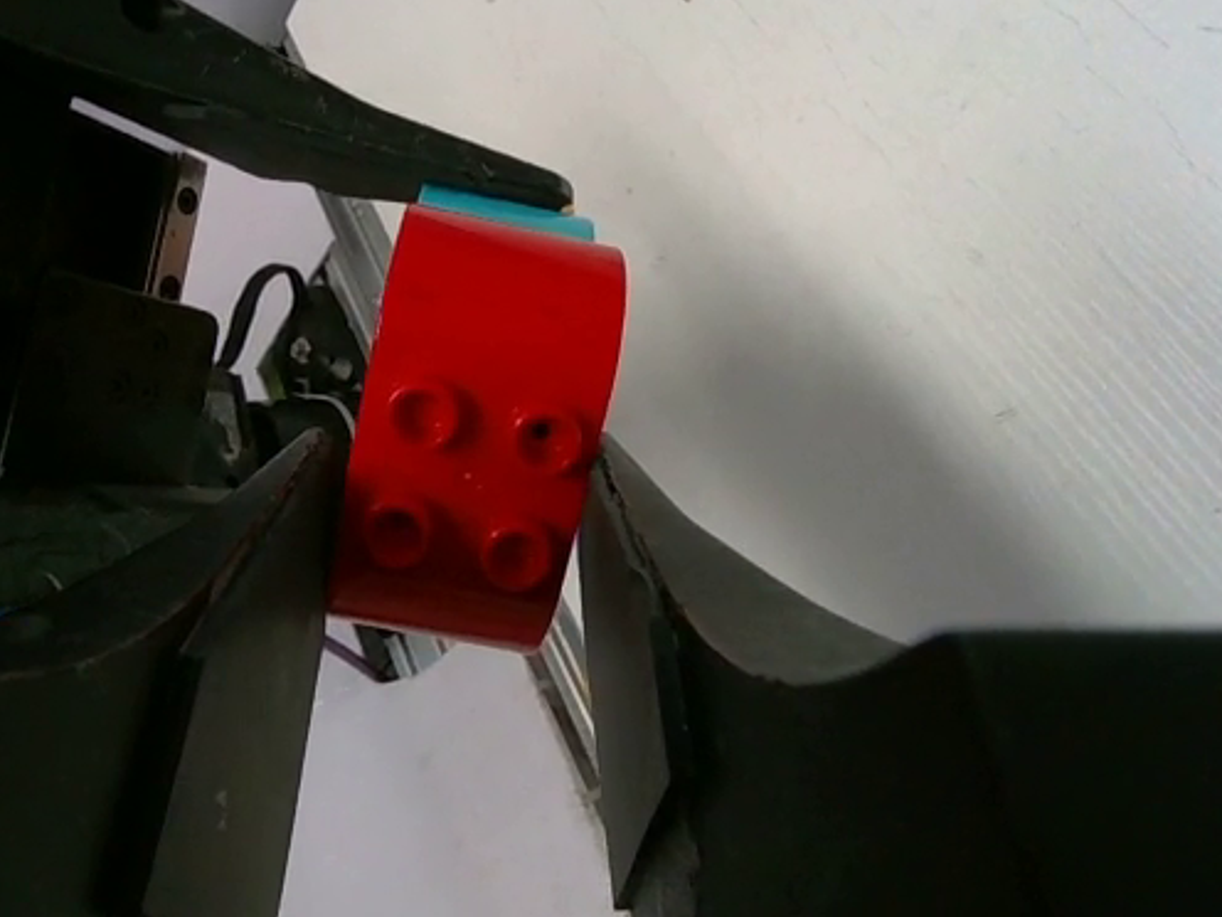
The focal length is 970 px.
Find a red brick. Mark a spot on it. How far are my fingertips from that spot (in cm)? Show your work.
Where the fingertips would meet: at (462, 452), depth ≈ 14.9 cm
Red brick: at (479, 430), depth ≈ 12.6 cm
Ahead = object depth - fingertip depth = 12.6 - 14.9 = -2.3 cm
Right of the fingertips ≈ 0.3 cm
Down from the fingertips ≈ -0.6 cm
Straight-line distance = √(ahead² + right² + down²) = √((-2.3)² + 0.3² + (-0.6)²) = 2.4 cm
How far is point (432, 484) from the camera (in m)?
0.126
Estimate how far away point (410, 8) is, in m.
0.519
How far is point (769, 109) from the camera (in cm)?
35.3
